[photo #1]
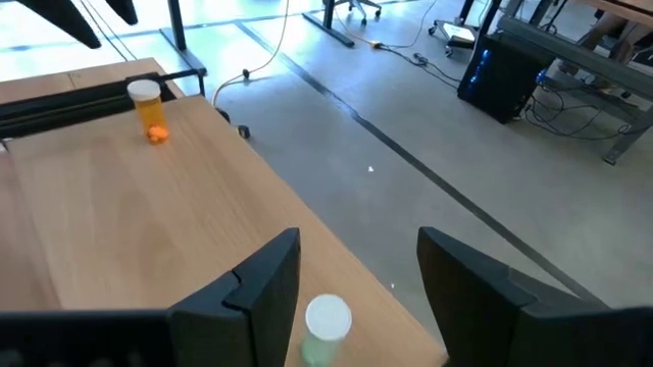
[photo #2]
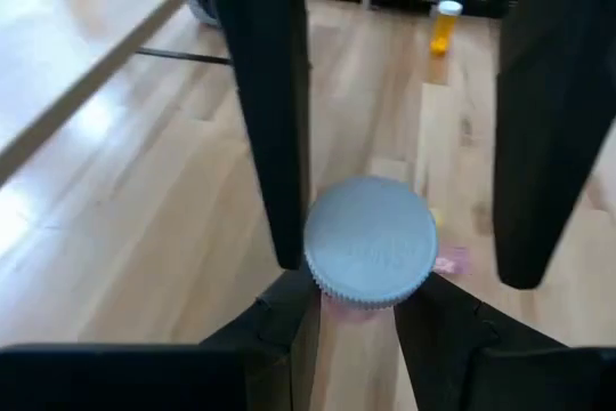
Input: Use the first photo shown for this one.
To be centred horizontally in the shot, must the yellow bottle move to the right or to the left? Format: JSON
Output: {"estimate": "right"}
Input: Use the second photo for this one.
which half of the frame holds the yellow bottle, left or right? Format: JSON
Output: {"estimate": "right"}
